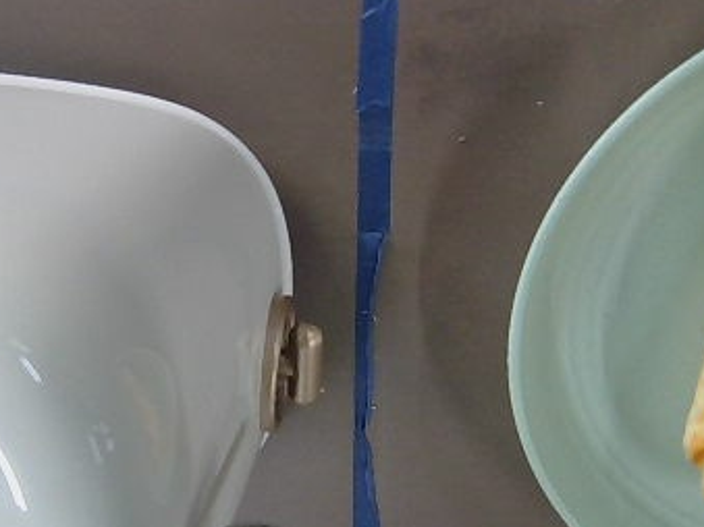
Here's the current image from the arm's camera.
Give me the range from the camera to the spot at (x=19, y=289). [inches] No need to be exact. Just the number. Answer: 6
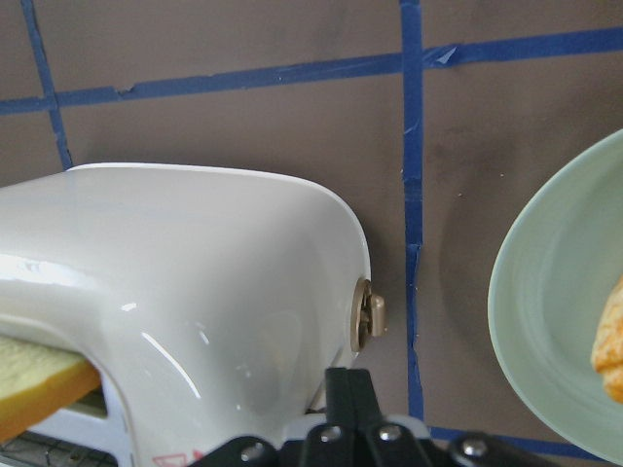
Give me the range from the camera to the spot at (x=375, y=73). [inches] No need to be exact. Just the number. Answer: 10
